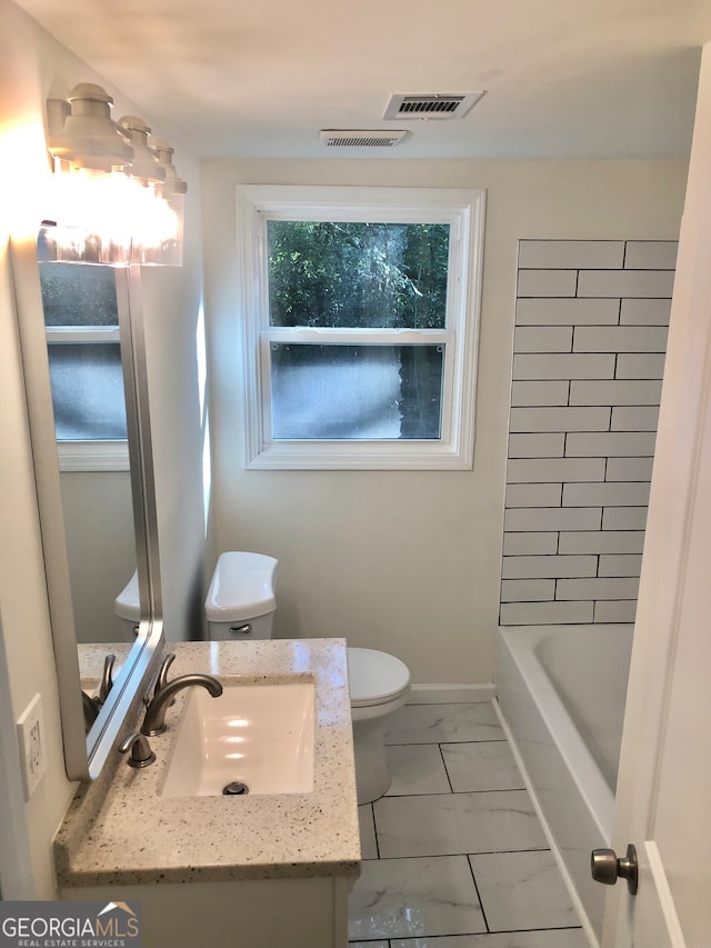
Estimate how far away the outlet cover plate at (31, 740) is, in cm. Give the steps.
Edge pixels: (39, 694), (27, 800)
Actual size ≈ 16.4 cm
Size in pixels = sqrt((39 - 27)^2 + (800 - 694)^2) = 107 px
Focal length ≈ 730 px
Depth = focal length * actual size / size in pixels = 730 * 16.4 / 107 = 111.9 cm
